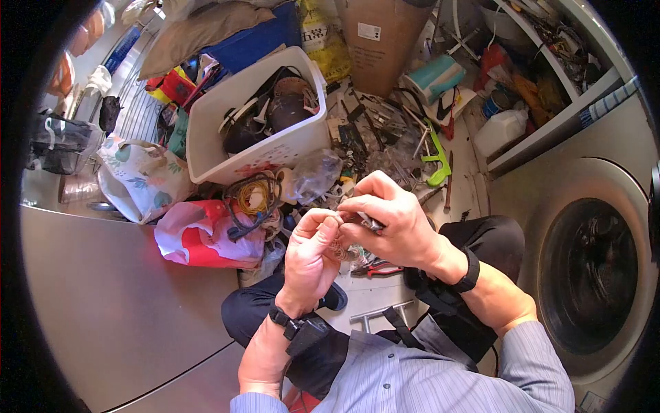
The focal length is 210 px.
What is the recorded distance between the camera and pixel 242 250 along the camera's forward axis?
1.948 ft

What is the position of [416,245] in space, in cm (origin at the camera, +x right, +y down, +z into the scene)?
(8.3, 3.7, 23.2)

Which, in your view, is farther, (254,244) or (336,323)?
(336,323)

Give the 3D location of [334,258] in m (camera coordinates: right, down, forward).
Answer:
(-0.013, 0.064, 0.295)

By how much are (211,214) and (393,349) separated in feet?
1.734

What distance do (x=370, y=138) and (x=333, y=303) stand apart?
0.653m

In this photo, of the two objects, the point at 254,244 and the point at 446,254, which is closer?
the point at 446,254

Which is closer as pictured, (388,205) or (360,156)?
(388,205)

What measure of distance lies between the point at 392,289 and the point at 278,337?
0.589 m

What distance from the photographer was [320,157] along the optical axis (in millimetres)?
740

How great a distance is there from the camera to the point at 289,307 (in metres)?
0.269

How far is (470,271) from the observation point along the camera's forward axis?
0.798ft

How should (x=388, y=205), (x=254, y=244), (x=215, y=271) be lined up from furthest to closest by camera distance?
(x=215, y=271) → (x=254, y=244) → (x=388, y=205)

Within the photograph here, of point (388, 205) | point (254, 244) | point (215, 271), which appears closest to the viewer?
point (388, 205)

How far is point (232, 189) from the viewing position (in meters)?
0.747

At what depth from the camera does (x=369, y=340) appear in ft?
1.376

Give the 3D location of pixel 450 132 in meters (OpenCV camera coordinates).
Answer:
(0.441, -0.336, 0.754)

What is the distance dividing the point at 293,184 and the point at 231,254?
28.6 centimetres

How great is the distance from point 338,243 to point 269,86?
0.760 m

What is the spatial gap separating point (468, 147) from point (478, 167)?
98 millimetres

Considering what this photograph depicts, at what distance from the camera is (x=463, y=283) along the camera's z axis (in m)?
0.244

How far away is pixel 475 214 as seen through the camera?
72.5 cm

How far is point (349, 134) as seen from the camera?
2.758 feet
